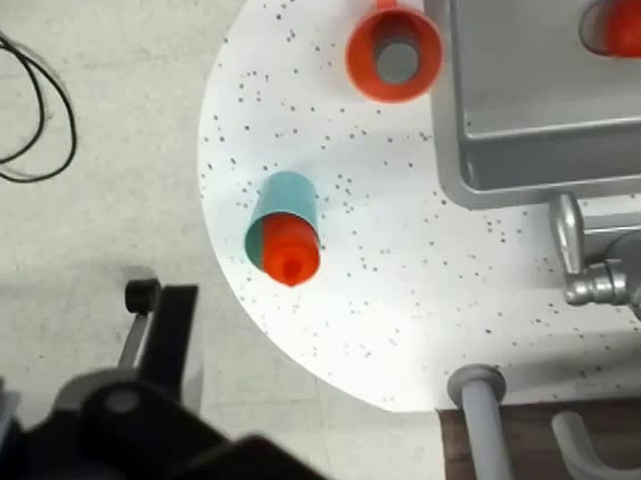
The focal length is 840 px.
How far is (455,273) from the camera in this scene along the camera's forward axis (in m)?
0.600

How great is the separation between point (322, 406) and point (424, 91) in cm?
99.9

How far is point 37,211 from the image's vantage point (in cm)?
125.0

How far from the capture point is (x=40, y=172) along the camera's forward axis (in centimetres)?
121.6

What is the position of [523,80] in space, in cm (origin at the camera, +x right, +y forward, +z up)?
(14.3, 59.7, 11.3)

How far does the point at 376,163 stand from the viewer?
56.3 centimetres

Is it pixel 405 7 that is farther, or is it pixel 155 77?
pixel 155 77

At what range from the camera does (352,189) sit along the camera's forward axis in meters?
0.573

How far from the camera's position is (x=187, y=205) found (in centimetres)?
123.6

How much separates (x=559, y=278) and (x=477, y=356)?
0.086 m

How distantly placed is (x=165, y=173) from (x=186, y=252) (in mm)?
136

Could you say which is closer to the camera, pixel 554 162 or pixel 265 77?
pixel 265 77

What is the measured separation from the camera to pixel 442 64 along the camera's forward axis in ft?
1.589

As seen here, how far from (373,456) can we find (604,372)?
88.3 cm

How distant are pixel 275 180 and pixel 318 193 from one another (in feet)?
0.103

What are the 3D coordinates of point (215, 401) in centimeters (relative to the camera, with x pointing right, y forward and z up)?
(-18.0, 143.0, -27.4)

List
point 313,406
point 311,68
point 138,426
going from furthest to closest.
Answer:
point 313,406 → point 311,68 → point 138,426

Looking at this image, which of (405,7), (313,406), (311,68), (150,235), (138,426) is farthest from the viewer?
(313,406)

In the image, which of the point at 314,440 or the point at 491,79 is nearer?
the point at 491,79

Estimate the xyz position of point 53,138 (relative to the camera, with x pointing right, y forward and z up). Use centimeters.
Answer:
(-38.3, 118.8, 14.6)

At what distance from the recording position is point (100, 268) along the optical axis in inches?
51.09

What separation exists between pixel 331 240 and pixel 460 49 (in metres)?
0.159

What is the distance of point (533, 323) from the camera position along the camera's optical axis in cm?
61.9
